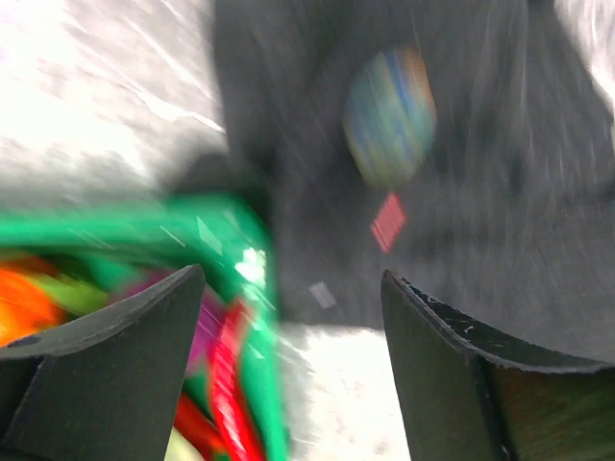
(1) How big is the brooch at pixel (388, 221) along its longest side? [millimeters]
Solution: 34mm.
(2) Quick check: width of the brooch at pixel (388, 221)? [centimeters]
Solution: 1.9cm.
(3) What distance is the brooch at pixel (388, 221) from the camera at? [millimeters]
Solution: 264mm.
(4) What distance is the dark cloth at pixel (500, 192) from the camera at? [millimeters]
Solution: 257mm.
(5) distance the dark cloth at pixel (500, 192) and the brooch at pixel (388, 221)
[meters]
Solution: 0.078m.
